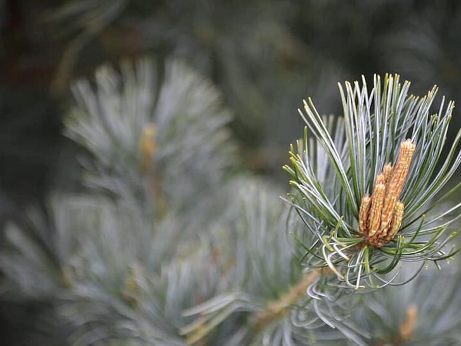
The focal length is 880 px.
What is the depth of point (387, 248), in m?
0.37
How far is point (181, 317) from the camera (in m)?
0.48
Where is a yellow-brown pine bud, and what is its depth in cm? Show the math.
Position in the image: (396, 183)
Edges: (381, 234), (409, 139)
Size in the image = sqrt((409 - 381)^2 + (234 - 139)^2) = 99 px
Physical size: about 4.1 cm
Distance = focal length * physical size / size in the image = 880 * 4.1 / 99 = 36.4 cm
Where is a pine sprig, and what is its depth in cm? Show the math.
Position in the image: (366, 189)
Edges: (354, 290), (398, 77)
Size in the image = sqrt((398 - 354)^2 + (290 - 77)^2) = 217 px
Physical size: about 9.3 cm
Distance = focal length * physical size / size in the image = 880 * 9.3 / 217 = 37.7 cm
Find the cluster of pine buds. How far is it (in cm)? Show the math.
Position in the image: (385, 200)
Edges: (369, 244), (408, 139)
Size in the image = sqrt((408 - 369)^2 + (244 - 139)^2) = 112 px
Physical size: about 4.7 cm
Distance = focal length * physical size / size in the image = 880 * 4.7 / 112 = 36.9 cm
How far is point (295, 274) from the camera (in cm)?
44.5
